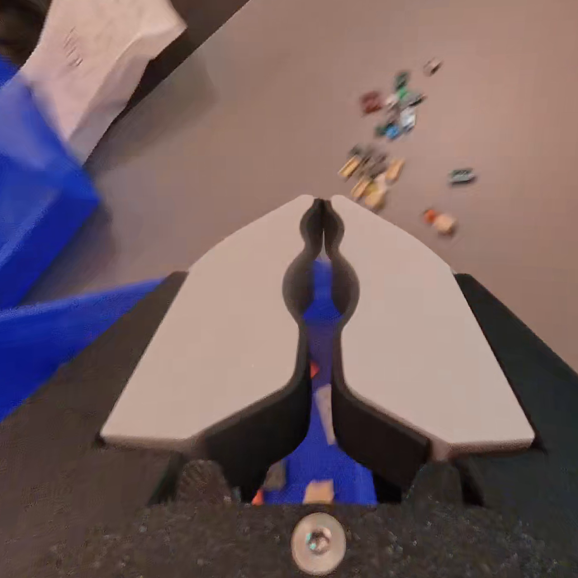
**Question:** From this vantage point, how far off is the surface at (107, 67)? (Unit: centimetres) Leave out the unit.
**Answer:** 40.4

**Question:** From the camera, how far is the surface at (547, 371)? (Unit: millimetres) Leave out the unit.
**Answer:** 73

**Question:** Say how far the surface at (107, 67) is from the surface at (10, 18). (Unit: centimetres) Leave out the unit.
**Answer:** 218.0

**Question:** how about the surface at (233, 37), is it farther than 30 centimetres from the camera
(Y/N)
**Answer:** Y

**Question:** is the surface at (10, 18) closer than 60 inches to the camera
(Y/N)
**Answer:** N

